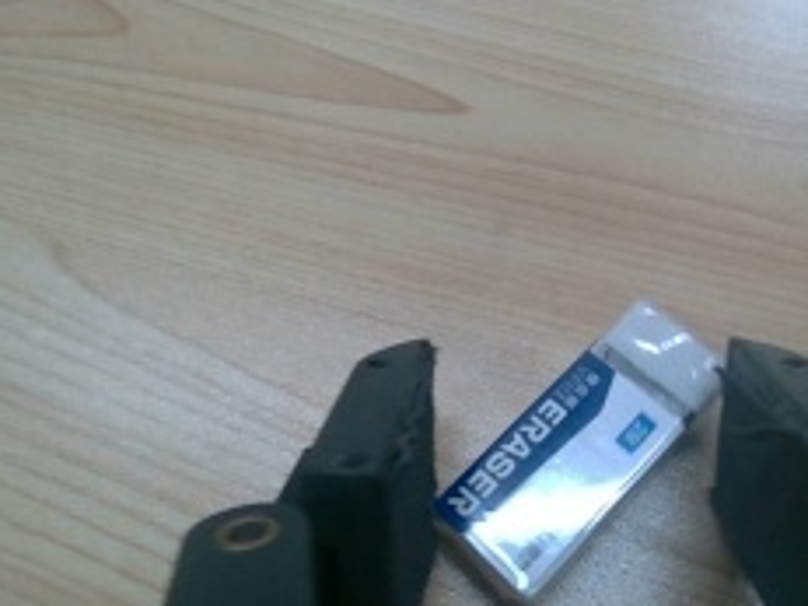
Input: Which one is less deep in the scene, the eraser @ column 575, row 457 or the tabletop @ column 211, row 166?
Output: The eraser
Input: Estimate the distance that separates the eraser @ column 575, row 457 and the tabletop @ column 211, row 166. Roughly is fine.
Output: 9 centimetres
